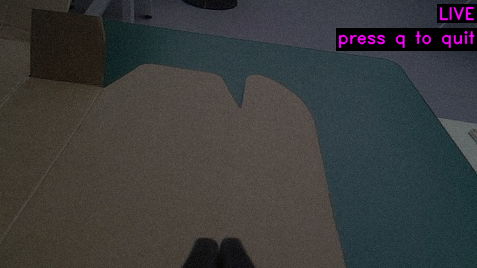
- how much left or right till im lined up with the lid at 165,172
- Left by 2.0 inches
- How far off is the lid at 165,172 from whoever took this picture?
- About 16.3 inches
